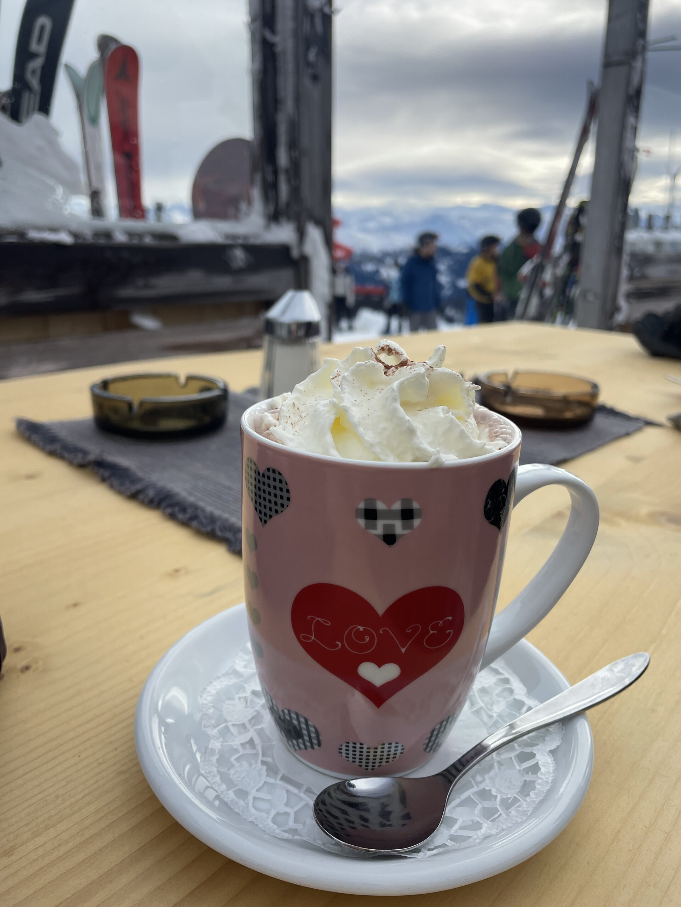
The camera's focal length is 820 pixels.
**Question:** how wide would u say the pink mug is
Measure in mm. A rough figure will do. Answer in JSON.
**Answer:** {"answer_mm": 123}

**Question:** Say which is nearer to the lens: the metal spoon or the gray placemat. Answer in JSON.
**Answer:** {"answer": "metal spoon"}

**Question:** Length of the hot chocolate? Measure in mm. A rough figure will do. Answer in JSON.
**Answer:** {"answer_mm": 85}

